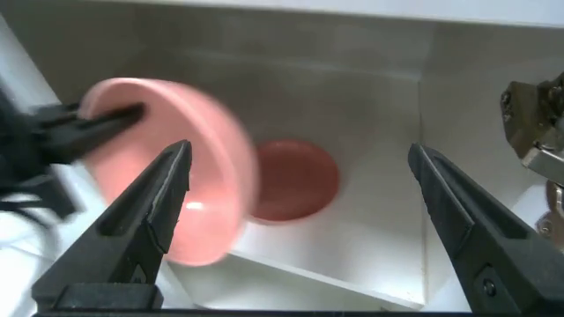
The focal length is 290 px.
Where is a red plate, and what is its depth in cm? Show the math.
Position in the image: (298, 166)
Endpoints: (261, 179), (338, 186)
Span in the image = √((338 - 261)² + (186 - 179)²) = 77 px
Actual span ≈ 11.7 cm
Depth = focal length · actual span / span in the image = 290 · 11.7 / 77 = 44.1 cm
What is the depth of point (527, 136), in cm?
14.5
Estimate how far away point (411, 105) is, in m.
0.606
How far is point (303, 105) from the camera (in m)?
0.620
